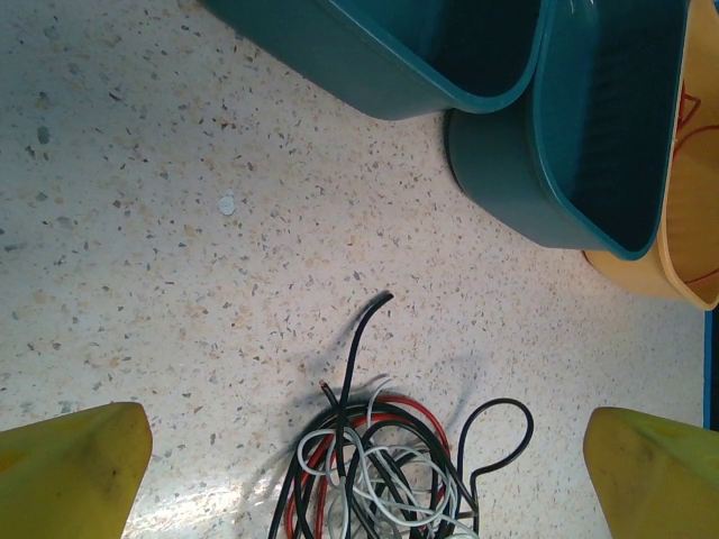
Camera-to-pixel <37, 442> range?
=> It's 7.2 cm away.
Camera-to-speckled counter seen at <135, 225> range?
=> It's 15.7 cm away.
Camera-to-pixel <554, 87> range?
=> It's 32.5 cm away.
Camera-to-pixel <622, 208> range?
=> It's 30.3 cm away.
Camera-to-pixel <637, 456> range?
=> It's 7.7 cm away.
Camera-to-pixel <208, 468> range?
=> It's 17.3 cm away.
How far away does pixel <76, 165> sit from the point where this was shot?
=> Close to 14.6 cm.
